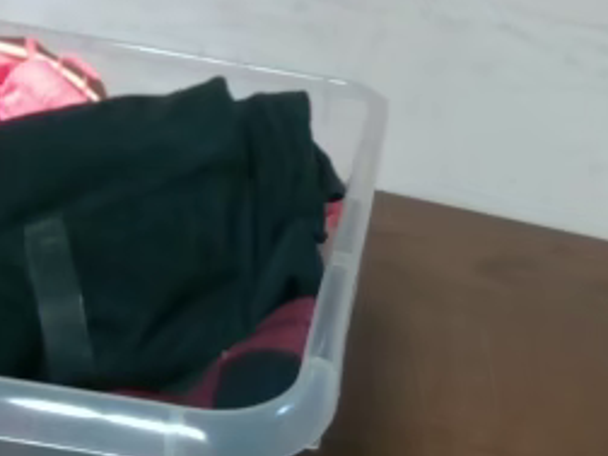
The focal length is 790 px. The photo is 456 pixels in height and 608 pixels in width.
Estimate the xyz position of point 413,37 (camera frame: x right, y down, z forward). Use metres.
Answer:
(0.081, -0.137, 0.573)

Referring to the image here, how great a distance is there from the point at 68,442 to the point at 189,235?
0.377 ft

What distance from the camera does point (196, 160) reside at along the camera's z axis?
0.292 metres

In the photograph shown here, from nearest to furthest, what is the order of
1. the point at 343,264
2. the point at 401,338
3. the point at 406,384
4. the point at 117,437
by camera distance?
the point at 117,437, the point at 343,264, the point at 406,384, the point at 401,338

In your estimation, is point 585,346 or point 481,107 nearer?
point 585,346

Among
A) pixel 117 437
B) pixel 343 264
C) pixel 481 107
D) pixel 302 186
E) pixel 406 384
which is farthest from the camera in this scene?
pixel 481 107

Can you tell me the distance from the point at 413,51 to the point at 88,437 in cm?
46.3

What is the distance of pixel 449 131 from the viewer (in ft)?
1.946

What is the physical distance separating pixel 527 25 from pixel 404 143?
12.5 centimetres

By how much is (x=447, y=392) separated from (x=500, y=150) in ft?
0.813

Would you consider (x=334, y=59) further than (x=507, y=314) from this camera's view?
Yes

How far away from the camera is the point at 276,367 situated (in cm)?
20.1

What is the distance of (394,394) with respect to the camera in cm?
39.6

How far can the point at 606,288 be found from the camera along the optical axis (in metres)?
0.522

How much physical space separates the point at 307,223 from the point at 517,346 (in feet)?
0.721

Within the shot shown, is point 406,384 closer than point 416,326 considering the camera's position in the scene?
Yes

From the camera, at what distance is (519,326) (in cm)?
46.6

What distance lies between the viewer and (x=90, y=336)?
0.249 metres

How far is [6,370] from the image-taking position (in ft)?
0.785

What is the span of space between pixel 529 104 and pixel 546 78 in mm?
23

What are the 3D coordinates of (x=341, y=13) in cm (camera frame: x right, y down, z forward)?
(3.0, -15.4, 58.1)

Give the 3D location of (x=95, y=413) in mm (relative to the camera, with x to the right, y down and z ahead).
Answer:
(-43, 39, 167)

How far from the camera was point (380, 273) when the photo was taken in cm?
50.9
